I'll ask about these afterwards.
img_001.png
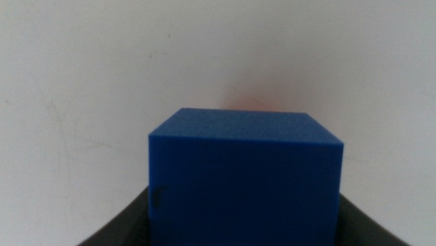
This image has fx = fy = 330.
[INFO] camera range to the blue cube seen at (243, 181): 9.7 cm
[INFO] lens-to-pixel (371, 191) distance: 23.0 cm
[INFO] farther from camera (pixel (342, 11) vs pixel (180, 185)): Pixel (342, 11)
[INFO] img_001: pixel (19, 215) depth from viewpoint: 23.4 cm
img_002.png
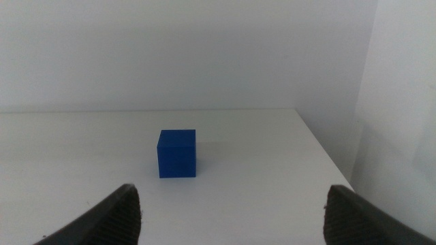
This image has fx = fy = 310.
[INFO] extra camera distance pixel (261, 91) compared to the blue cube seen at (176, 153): 24.2 cm
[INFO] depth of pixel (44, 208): 36.9 cm
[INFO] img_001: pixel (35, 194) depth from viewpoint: 23.4 cm
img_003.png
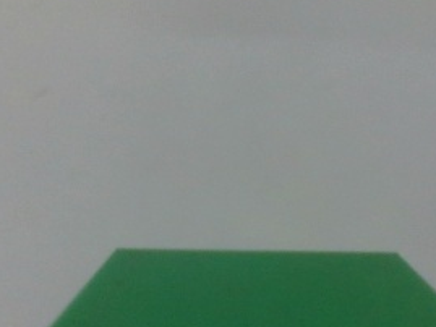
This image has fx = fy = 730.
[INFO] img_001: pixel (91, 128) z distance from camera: 23.2 cm
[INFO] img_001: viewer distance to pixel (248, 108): 22.9 cm
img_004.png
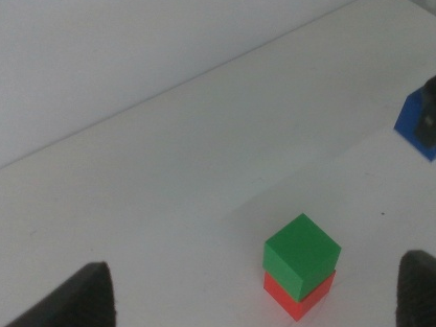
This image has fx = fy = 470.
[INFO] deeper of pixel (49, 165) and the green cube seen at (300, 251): Pixel (49, 165)
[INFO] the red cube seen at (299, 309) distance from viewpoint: 44.9 cm
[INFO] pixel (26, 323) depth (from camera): 8.9 cm
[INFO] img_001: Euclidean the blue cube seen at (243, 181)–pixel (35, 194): 19.6 cm
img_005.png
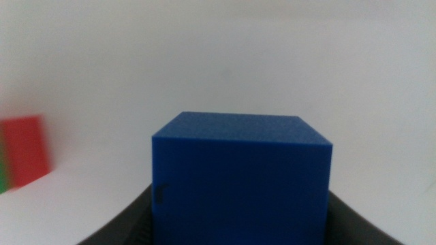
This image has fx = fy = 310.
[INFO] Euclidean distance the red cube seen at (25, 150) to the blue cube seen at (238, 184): 20.3 cm
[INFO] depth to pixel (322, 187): 9.5 cm
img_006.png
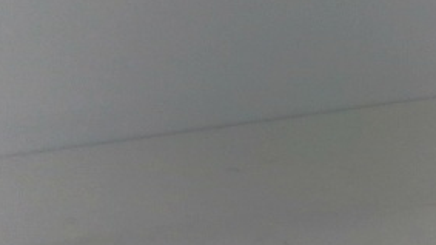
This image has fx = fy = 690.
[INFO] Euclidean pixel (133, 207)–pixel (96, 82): 16.0 cm
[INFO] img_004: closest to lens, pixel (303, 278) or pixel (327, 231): Pixel (303, 278)
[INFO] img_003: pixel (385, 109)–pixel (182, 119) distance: 7.4 cm
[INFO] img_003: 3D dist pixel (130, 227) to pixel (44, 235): 3.1 cm
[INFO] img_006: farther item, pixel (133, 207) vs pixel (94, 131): Pixel (94, 131)
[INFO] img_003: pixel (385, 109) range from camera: 26.8 cm
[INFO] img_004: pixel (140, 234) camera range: 57.2 cm
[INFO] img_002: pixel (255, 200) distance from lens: 38.0 cm
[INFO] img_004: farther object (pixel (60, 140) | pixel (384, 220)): Pixel (60, 140)
